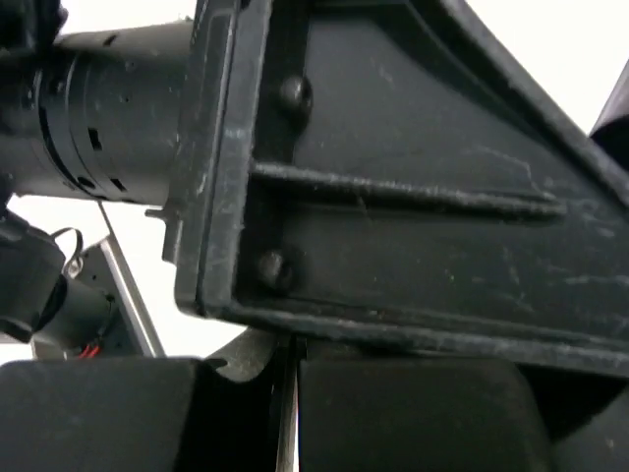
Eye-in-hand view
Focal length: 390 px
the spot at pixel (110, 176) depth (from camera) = 0.115 metres
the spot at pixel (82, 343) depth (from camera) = 0.367 metres
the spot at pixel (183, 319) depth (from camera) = 0.358 metres
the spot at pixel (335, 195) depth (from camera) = 0.061 metres
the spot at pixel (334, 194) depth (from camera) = 0.061 metres
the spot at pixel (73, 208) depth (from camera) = 0.489 metres
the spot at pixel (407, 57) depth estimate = 0.066 metres
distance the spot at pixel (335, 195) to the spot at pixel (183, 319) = 0.334 metres
